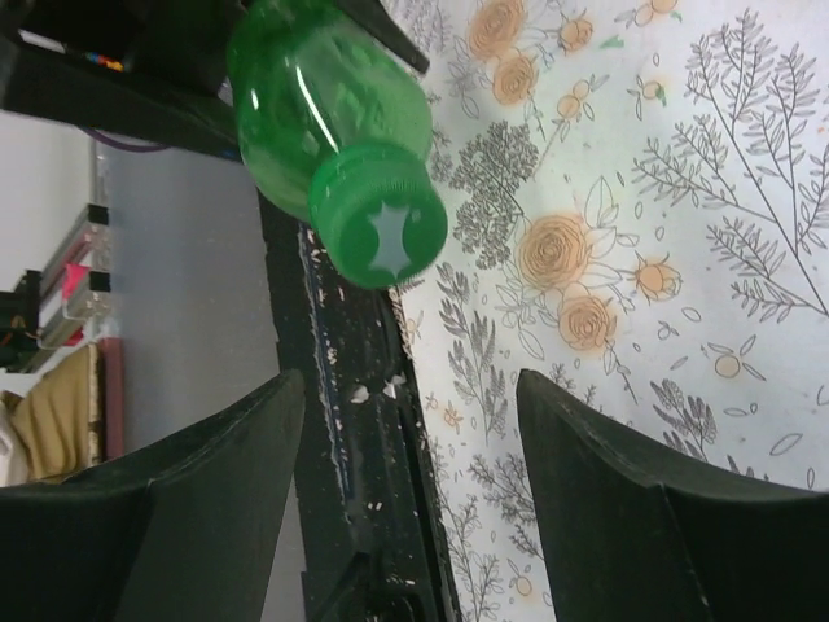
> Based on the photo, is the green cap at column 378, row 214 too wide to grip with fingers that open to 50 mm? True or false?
False
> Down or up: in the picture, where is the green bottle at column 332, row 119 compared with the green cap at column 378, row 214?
up
